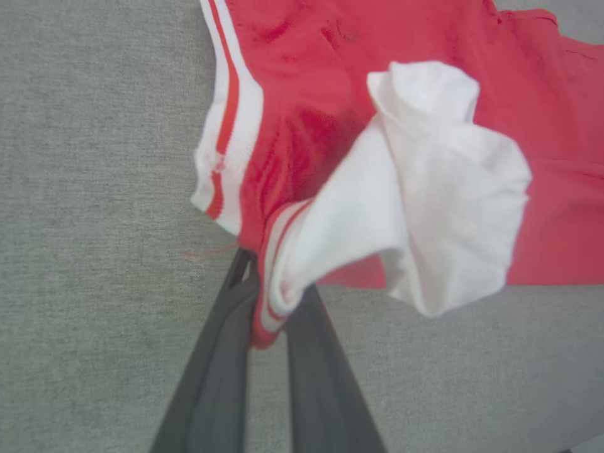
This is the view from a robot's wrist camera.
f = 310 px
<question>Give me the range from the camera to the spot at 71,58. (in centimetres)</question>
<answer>15.3 centimetres</answer>
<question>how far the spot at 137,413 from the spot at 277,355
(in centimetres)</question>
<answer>6.9 centimetres</answer>
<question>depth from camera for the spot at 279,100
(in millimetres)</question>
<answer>152 millimetres</answer>
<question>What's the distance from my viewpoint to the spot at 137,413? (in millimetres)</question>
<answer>137 millimetres</answer>
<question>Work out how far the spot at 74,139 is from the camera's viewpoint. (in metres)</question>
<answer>0.146 metres</answer>
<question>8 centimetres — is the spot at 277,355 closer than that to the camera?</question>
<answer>nope</answer>
